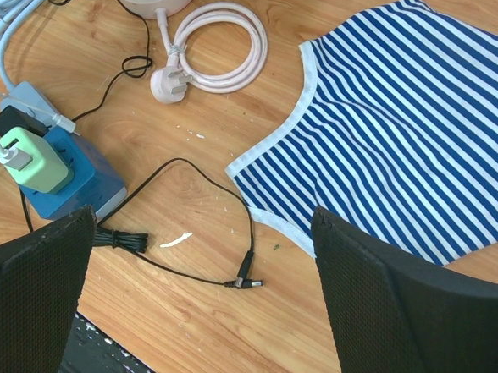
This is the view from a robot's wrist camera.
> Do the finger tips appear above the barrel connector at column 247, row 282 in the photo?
Yep.
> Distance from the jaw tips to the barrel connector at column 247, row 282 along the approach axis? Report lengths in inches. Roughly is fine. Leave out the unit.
2
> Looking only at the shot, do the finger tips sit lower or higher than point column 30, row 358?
Higher.
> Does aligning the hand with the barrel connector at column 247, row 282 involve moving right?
Yep.
